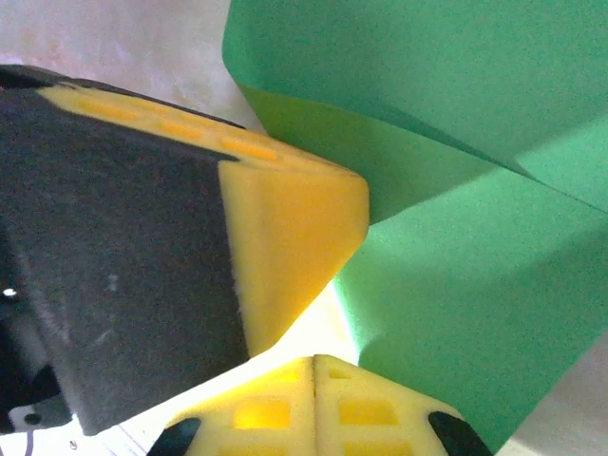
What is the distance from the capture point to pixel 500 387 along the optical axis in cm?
8.2

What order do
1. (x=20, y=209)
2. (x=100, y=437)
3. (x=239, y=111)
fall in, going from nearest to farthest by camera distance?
(x=20, y=209) < (x=239, y=111) < (x=100, y=437)

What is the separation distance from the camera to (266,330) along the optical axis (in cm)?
6.3

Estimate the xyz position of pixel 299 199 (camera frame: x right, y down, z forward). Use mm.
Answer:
(-1, -5, 62)

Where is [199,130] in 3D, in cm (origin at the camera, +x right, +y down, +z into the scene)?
(-2.0, -1.9, 7.0)

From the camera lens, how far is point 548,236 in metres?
0.068

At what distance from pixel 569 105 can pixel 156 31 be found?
10.9 centimetres

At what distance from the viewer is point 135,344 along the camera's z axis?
0.059m

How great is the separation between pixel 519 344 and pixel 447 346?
1.5 centimetres

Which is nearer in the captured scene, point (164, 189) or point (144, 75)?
point (164, 189)

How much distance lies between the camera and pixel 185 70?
108mm

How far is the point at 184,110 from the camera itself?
0.091 m

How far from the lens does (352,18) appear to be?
0.076 metres

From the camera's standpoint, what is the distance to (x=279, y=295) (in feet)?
0.205

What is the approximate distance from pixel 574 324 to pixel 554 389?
0.053 ft

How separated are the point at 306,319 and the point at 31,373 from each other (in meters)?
0.067

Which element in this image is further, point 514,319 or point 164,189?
point 514,319

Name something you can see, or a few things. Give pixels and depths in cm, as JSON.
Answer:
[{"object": "sheet", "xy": [475, 275], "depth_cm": 7.8}]
